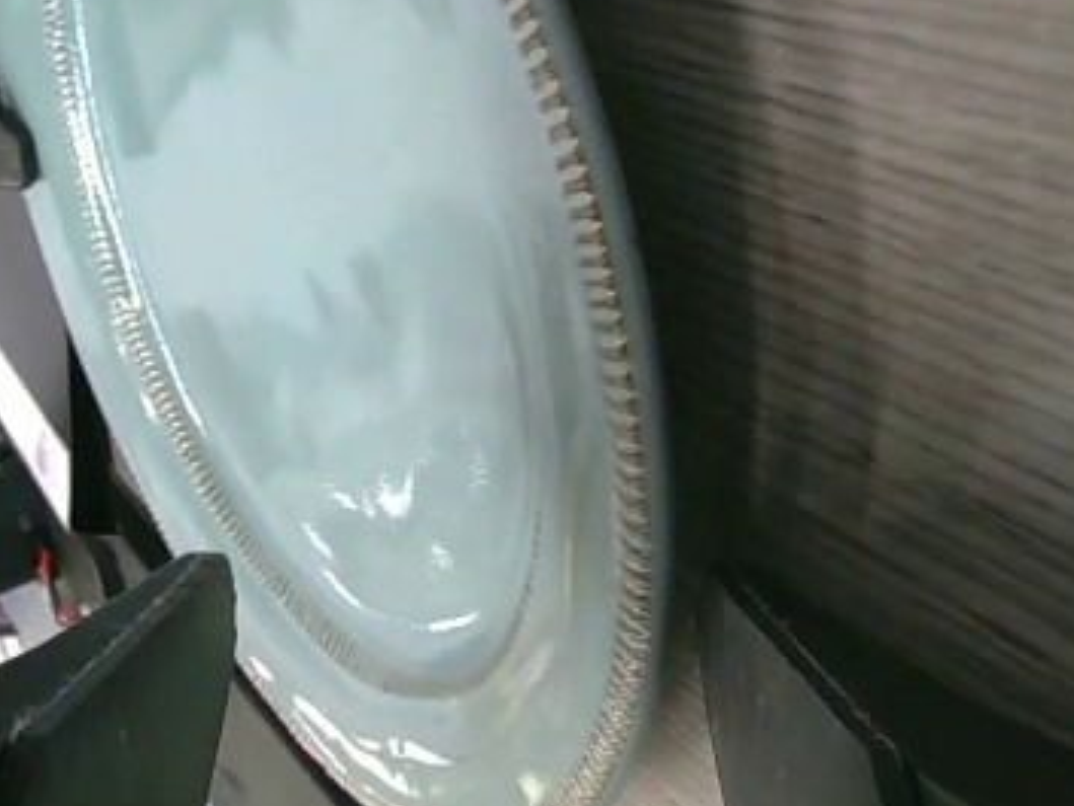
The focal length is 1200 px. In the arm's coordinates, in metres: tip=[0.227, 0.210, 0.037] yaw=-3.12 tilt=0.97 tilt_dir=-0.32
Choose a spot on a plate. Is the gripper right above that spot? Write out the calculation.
Plate: pixel (330, 208)
Going straight down, the gripper lands at: (572, 529)
Gap right in the image ≈ -0.069 m
Gap up in the image ≈ 0.020 m
Image right, in the arm's axes = (cos(yaw), sin(yaw)) = (cos(-3.12), sin(-3.12)) = (-1.000, -0.022)
Image up, in the arm's axes = (-sin(yaw), cos(yaw)) = (0.022, -1.000)
Move = gap right * image right + gap up * image up = -0.069 * (-1.000, -0.022) + 0.020 * (0.022, -1.000) = (0.069, -0.018) m
Target = tip + move = (0.227, 0.210) + (0.069, -0.018) = (0.296, 0.192) m
Distance to move = sqrt(0.069^2 + (-0.018)^2) = 0.071 m
Lined up (within 0.02 m)? 0.071 >= 0.02, so no
